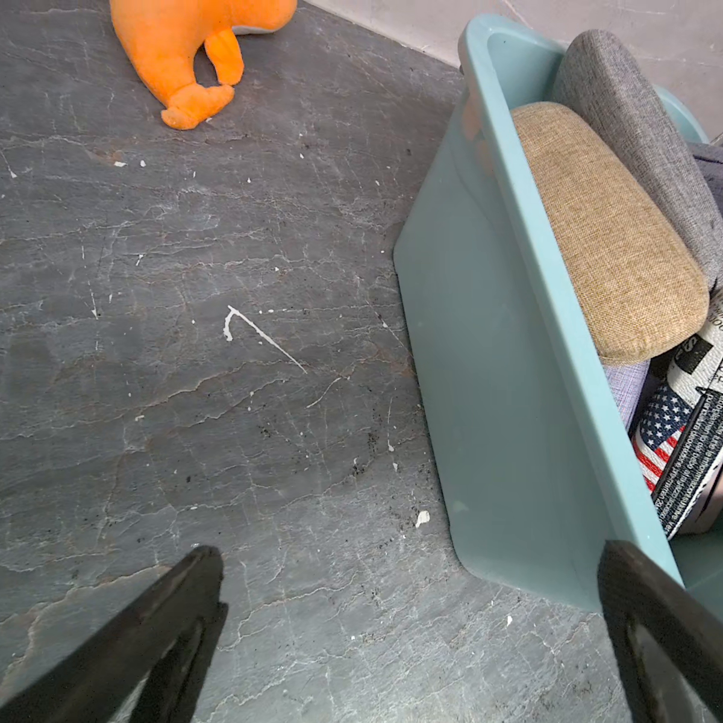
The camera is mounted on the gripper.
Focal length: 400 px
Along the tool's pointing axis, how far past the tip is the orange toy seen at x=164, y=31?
roughly 30.9 centimeters

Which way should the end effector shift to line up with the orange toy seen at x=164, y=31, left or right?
left

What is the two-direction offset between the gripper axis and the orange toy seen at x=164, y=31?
left by 18.8 centimeters / up by 14.9 centimeters

